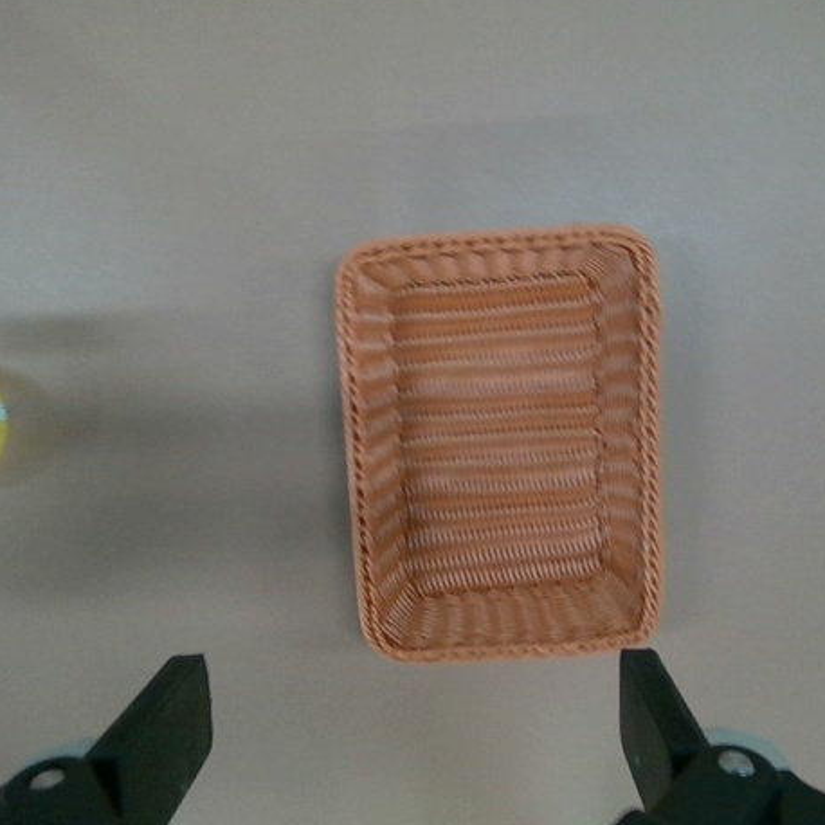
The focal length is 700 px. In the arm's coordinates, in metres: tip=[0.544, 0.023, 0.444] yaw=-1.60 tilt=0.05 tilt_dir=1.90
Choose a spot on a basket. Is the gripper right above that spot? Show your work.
Basket: at (499, 352)
Where the gripper would land: (466, 412)
Offset right in the image: about 0.029 m
Offset up in the image: about 0.051 m
Image right, in the arm's axes = (cos(yaw), sin(yaw)) = (cos(-1.60), sin(-1.60)) = (-0.029, -1.000)
Image up, in the arm's axes = (-sin(yaw), cos(yaw)) = (1.000, -0.029)
Move = offset right * image right + offset up * image up = 0.029 * (-0.029, -1.000) + 0.051 * (1.000, -0.029) = (0.050, -0.030) m
New position = tip + move = (0.544, 0.023) + (0.050, -0.030) = (0.594, -0.007) m
Distance to move = sqrt(0.050^2 + (-0.030)^2) = 0.058 m
Lined up (within 0.02 m)? 0.058 >= 0.02, so no
